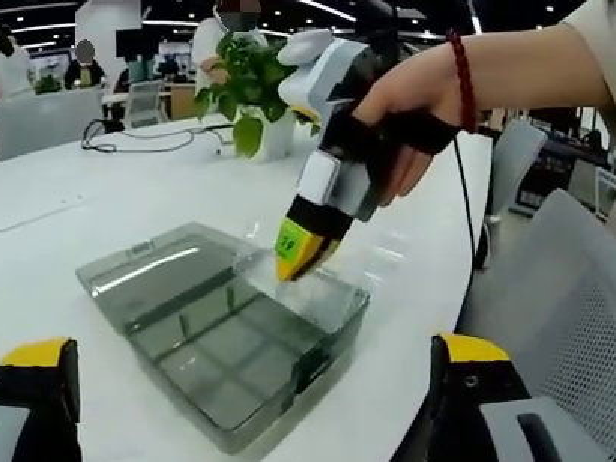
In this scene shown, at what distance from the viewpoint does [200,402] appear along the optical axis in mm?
195

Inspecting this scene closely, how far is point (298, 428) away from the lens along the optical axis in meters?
0.19

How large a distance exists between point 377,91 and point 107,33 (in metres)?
5.82

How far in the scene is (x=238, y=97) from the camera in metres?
0.65

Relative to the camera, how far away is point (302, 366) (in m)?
0.19

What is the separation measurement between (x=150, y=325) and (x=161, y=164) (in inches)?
21.44

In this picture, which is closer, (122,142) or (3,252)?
(3,252)

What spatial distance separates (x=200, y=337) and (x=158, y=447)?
10.9 centimetres

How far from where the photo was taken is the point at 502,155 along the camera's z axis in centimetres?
115.4

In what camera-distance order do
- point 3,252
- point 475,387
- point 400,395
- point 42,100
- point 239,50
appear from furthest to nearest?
point 42,100 → point 239,50 → point 3,252 → point 400,395 → point 475,387

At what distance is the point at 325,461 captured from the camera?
0.17 meters

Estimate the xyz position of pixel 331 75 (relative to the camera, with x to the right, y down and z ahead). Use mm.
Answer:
(19, -107, 203)

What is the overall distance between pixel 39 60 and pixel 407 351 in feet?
21.84

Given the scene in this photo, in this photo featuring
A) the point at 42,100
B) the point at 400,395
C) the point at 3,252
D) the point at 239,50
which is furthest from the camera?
the point at 42,100

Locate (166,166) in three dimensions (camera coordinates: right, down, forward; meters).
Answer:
(-0.319, -0.145, 0.654)

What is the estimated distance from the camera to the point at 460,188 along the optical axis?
67.3cm

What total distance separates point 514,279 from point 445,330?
88mm

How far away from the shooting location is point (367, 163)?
205 mm

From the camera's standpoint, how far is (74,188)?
1.645 feet

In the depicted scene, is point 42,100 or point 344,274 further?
point 42,100

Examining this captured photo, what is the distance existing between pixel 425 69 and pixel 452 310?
24.3cm

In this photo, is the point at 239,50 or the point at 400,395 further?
the point at 239,50

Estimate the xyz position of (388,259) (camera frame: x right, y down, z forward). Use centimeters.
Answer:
(10.3, 3.7, 39.6)
